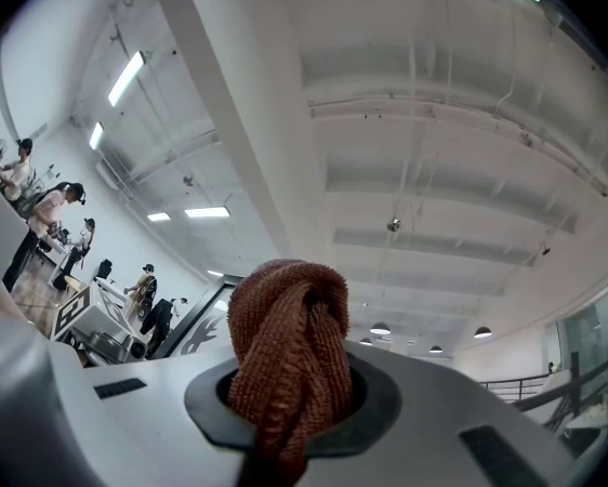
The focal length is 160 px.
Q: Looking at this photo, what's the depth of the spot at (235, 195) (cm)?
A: 360 cm
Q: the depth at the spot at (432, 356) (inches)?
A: 210 in
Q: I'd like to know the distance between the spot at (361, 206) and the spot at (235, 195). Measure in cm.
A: 280 cm
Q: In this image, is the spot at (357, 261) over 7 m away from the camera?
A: no
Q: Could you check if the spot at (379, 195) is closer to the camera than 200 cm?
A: no
